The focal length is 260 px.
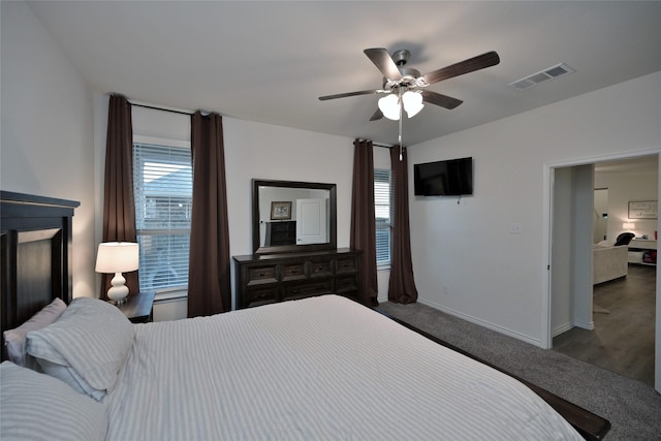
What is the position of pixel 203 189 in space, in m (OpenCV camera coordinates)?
(-1.45, -0.36, 3.01)

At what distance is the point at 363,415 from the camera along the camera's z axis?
95cm

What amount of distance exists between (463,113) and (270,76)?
87.6 inches

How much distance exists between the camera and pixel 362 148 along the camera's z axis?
4059 mm

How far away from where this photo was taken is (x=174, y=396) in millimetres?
1049

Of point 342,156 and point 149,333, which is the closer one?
point 149,333

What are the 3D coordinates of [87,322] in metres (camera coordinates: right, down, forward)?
(-1.09, 0.46, 1.17)

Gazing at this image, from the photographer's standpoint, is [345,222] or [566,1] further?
[345,222]

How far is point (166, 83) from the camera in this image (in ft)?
7.77

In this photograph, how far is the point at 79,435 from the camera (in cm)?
73

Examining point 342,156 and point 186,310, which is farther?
point 342,156

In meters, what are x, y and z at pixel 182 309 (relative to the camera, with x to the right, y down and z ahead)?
(-1.69, 1.01, 2.98)

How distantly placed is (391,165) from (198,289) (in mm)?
3384

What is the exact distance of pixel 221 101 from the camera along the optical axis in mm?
2760

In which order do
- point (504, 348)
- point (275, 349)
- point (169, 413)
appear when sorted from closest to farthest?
point (169, 413), point (275, 349), point (504, 348)

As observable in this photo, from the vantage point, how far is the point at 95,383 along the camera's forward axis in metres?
1.01

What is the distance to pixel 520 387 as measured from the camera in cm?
109

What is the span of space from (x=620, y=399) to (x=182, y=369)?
318 cm

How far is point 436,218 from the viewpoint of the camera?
4.12 meters

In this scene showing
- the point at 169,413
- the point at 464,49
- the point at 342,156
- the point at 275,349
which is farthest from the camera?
the point at 342,156

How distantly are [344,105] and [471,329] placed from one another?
3.18m

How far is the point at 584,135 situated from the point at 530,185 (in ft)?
2.11

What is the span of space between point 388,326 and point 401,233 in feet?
9.33
